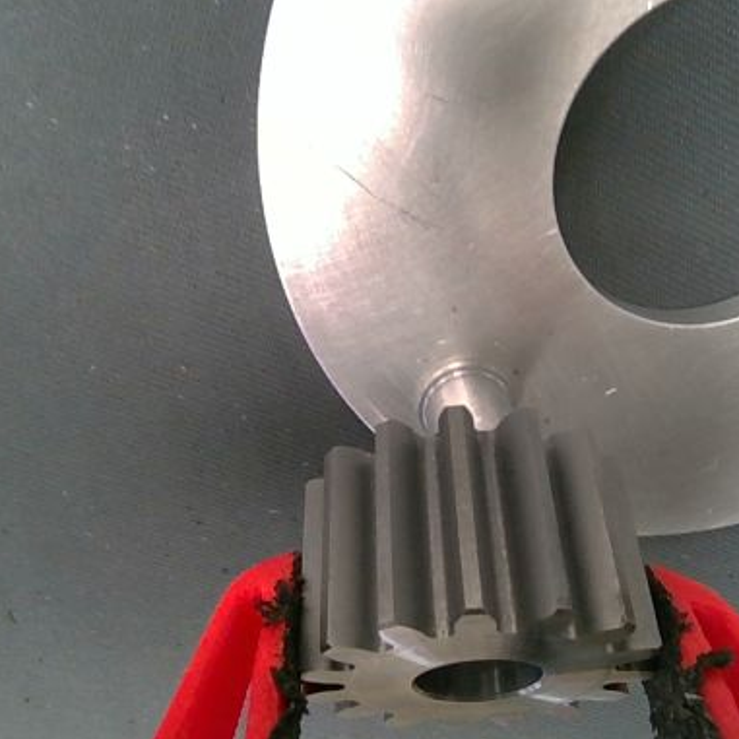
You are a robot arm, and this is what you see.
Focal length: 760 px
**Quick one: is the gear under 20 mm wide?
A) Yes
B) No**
B)

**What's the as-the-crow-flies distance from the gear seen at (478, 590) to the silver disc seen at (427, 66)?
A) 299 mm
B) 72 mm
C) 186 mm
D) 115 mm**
B)

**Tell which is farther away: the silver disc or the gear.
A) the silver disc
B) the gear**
A)

